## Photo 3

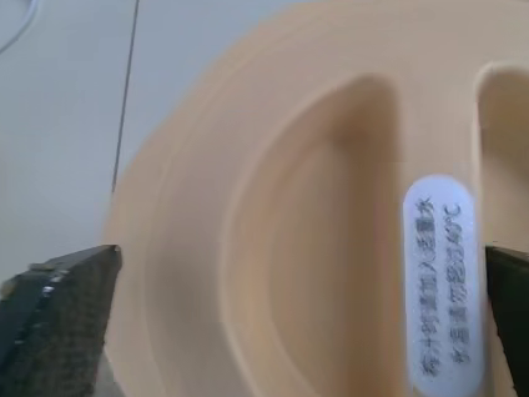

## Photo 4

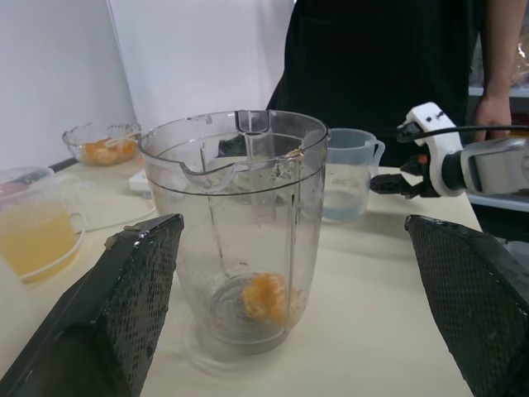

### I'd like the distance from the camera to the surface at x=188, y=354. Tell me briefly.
Roughly 27.2 cm.

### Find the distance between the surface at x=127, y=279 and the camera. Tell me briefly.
Its depth is about 6.2 cm.

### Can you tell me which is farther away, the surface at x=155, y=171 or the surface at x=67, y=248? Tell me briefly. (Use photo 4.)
My answer is the surface at x=67, y=248.

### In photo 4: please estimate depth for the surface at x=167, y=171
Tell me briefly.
Maybe 18.5 cm.

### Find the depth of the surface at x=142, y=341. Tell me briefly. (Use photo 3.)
Looks like 10.3 cm.

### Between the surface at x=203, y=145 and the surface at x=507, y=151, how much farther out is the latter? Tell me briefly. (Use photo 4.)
About 5.7 cm further away.

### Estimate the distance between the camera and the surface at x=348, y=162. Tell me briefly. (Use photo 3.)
It's about 11.3 cm away.

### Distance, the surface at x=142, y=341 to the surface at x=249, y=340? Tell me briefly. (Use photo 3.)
roughly 2.3 cm

